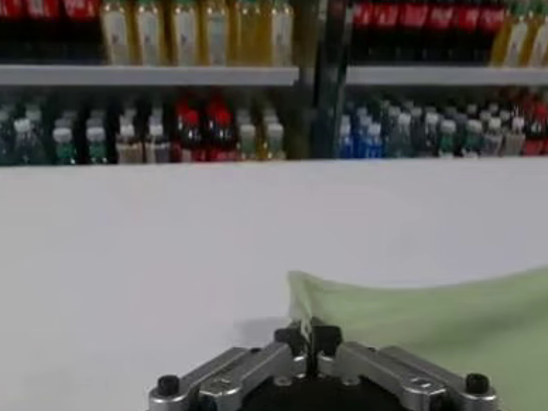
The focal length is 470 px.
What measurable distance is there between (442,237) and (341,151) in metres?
0.891

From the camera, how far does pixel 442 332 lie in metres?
0.258

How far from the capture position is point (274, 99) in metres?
1.332

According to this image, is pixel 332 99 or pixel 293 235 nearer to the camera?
pixel 293 235

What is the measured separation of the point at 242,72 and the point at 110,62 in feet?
0.944

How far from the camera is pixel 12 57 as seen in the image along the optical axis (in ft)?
3.235

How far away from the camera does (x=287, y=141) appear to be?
4.026 ft

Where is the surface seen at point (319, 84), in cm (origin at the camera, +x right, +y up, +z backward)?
(10.3, 27.0, -105.0)

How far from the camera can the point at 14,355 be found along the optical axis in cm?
23.0

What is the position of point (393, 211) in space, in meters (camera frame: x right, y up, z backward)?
(0.097, -0.005, -0.378)

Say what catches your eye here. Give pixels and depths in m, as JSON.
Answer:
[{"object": "bare worktop", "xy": [40, 280], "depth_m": 0.279}]

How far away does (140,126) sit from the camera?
115.1cm

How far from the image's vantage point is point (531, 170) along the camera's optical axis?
466 millimetres

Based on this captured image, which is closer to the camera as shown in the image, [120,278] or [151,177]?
[120,278]

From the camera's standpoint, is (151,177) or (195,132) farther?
(195,132)

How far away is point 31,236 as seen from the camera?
316mm

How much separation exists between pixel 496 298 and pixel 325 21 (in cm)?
83.2

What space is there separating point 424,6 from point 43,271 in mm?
1108
